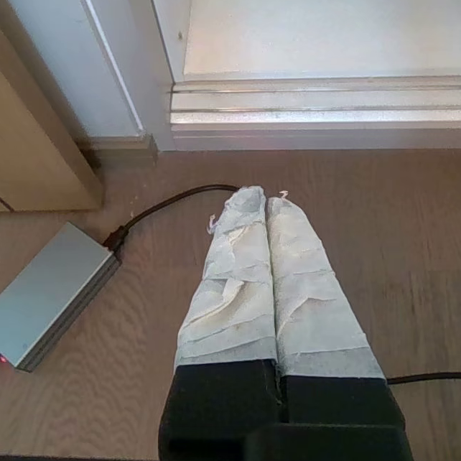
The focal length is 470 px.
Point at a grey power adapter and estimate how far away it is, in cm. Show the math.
Position in the image: (29, 317)
Edge pixels: (20, 272), (74, 319)
Span in the image = sqrt((74 - 20)**2 + (319 - 272)**2) = 72 px
Physical span ~ 10.8 cm
Distance = focal length * physical span / span in the image = 470 * 10.8 / 72 = 70.5 cm
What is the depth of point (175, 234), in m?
0.783
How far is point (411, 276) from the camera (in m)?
0.724
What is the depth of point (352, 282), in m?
0.727
